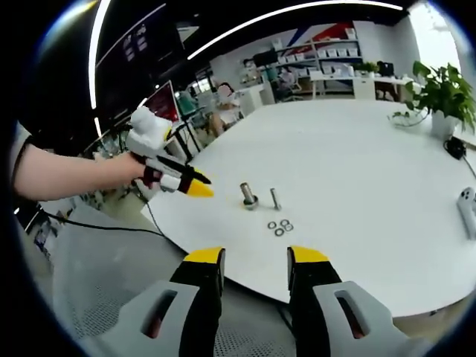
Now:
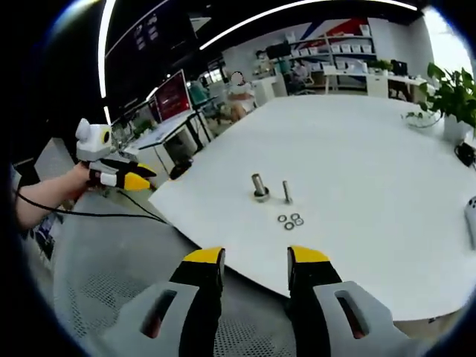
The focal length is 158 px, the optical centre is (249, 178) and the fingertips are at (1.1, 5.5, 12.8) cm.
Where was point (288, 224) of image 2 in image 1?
[278, 230]
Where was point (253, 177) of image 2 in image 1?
[242, 186]
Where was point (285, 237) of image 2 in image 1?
[276, 243]
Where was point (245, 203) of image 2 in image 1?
[235, 212]
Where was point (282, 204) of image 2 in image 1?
[271, 211]
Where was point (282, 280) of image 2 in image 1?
[278, 285]
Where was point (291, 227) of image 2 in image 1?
[281, 233]
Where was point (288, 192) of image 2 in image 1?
[276, 199]
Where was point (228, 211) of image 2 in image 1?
[219, 220]
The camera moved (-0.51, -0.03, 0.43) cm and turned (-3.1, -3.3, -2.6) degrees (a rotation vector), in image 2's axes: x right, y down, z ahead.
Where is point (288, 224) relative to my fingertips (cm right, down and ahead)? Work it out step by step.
Same point in image 1: (278, 230)
Lens distortion: small
Corrected for the turn = (278, 230) rotated by (3.1, 3.3, 2.6) degrees = (285, 223)
Disparity in x = 285 - 288 = -3 px, too small to triangulate
Depth ≈ 29.3 cm
Right of the camera ≈ 7.5 cm
Down from the camera ≈ 9.1 cm
From the fingertips = (right, down, depth) - fingertips = (7.5, 9.1, 29.3) - (1.1, 5.5, 12.8) = (6.4, 3.6, 16.5) cm
Would the fingertips close on that exact spot? no
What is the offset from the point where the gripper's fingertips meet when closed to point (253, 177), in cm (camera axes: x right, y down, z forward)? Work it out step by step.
Same point in image 1: (242, 186)
Lens distortion: small
Corrected for the turn = (242, 186) rotated by (3.1, 3.3, 2.6) degrees = (251, 177)
Disparity in x = 251 - 253 = -2 px, too small to triangulate
Depth ≈ 33.2 cm
Right of the camera = (x - centre x) · depth / focal length = (253 - 249) · 33.2 / 158 = 0.8 cm
Down from the camera = (y - centre y) · depth / focal length = (177 - 178) · 33.2 / 158 = -0.2 cm
From the fingertips = (right, down, depth) - fingertips = (0.8, -0.2, 33.2) - (1.1, 5.5, 12.8) = (-0.3, -5.7, 20.4) cm
Would the fingertips close on that exact spot? no
